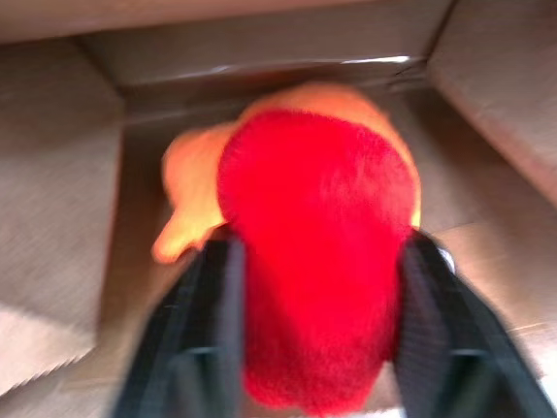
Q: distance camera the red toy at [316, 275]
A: 0.075 m
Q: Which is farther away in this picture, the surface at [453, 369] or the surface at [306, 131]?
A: The surface at [306, 131]
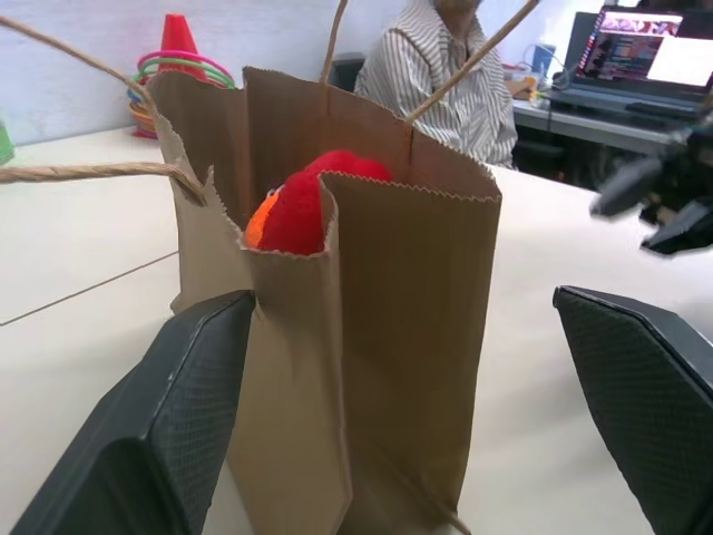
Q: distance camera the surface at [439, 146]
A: 0.129 m
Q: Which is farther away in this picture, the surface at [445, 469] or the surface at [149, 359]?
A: The surface at [445, 469]
